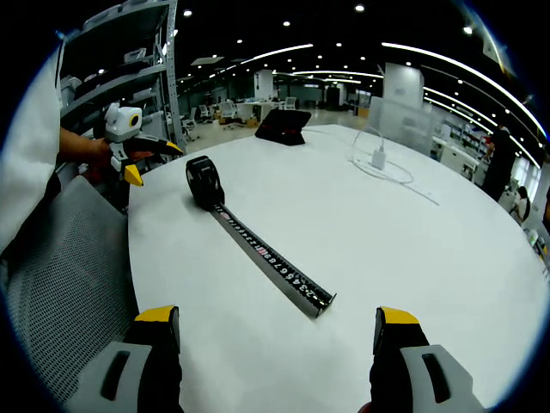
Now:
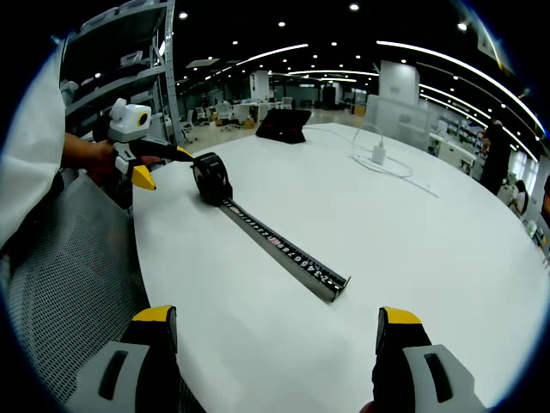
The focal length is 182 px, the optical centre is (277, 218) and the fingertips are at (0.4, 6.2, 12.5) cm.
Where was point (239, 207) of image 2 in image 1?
[230, 213]
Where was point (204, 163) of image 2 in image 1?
[196, 167]
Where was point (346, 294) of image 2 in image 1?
[332, 309]
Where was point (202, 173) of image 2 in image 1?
[193, 177]
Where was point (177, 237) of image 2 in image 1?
[169, 240]
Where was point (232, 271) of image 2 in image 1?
[220, 278]
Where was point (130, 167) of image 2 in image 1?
[122, 166]
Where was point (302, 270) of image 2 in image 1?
[287, 283]
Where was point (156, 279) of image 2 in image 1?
[148, 282]
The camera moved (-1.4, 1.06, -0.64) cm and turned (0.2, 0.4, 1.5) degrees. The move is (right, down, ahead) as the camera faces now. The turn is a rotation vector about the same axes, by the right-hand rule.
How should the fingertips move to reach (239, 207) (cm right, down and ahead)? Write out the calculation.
In image 1: (230, 213)
Lens distortion: small
With the camera's turn undone = (230, 213) rotated by (-0.2, -0.4, -1.5) degrees = (229, 215)
Shift in x = 229 - 239 = -10 px
Pixels from centre = 229 - 277 = -48 px
Depth = (focal length * move right - pixels from centre * move ahead) / shift = (182 * (-1.4) - (-48) * (-0.64)) / (-10) = (-254.8 - 30.72) / (-10) = -285.52 / (-10) = 28.6 cm
Right of the camera = (x - centre x) * depth / focal length = (239 - 277) * 28.6 / 182 = -6.0 cm
Down from the camera = (y - centre y) * depth / focal length = (207 - 218) * 28.6 / 182 = -1.7 cm
From the fingertips = (right, down, depth) - fingertips = (-6.0, -1.7, 28.6) - (0.4, 6.2, 12.5) = (-6.4, -7.9, 16.1) cm
Between the fingers? no
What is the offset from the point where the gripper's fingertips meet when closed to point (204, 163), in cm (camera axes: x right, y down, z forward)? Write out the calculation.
In image 1: (196, 167)
Lens distortion: small
With the camera's turn undone = (196, 167) rotated by (-0.2, -0.4, -1.5) degrees = (193, 170)
Shift in x = 193 - 204 = -11 px
Pixels from centre = 193 - 277 = -84 px
Depth = (focal length * move right - pixels from centre * move ahead) / shift = (182 * (-1.4) - (-84) * (-0.64)) / (-11) = (-254.8 - 53.76) / (-11) = -308.56 / (-11) = 28.1 cm
Right of the camera: about -12.3 cm
Down from the camera: about -9.4 cm
From the fingertips = (right, down, depth) - fingertips = (-12.3, -9.4, 28.1) - (0.4, 6.2, 12.5) = (-12.7, -15.6, 15.6) cm
Between the fingers? no
